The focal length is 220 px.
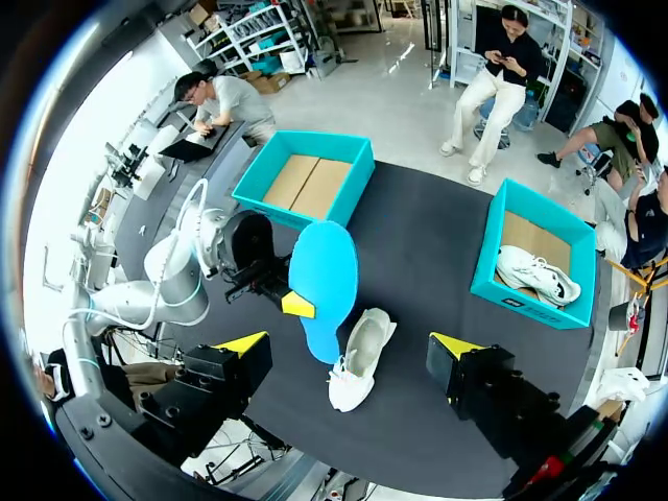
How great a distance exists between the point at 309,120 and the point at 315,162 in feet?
5.65

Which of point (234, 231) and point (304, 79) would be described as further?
point (304, 79)

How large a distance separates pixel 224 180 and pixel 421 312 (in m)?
1.26

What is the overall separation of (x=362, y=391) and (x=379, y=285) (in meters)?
0.28

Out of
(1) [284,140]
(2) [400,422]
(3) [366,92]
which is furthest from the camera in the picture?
(3) [366,92]

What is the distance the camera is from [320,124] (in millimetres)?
1955

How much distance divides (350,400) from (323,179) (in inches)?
26.94

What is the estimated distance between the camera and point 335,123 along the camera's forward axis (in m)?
1.92

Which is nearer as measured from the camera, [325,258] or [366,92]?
[325,258]

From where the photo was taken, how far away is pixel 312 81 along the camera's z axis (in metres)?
2.35

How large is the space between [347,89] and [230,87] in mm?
1666

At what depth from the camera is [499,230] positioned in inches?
16.54

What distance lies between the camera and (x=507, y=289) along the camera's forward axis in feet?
1.25

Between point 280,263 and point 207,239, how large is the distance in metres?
0.14

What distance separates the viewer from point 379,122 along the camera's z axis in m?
1.81

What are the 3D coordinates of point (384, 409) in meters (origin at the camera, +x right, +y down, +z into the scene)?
(0.091, 0.407, 0.477)

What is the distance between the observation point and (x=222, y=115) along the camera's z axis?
1.03 meters

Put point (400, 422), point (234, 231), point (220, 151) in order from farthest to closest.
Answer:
point (220, 151), point (400, 422), point (234, 231)

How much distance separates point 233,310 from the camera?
2.158 ft

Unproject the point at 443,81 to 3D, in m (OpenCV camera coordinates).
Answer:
(1.147, -2.169, 1.888)

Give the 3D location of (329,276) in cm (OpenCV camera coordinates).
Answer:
(-2.1, 1.9, 21.8)

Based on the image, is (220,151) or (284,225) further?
(220,151)

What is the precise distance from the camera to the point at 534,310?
393 mm
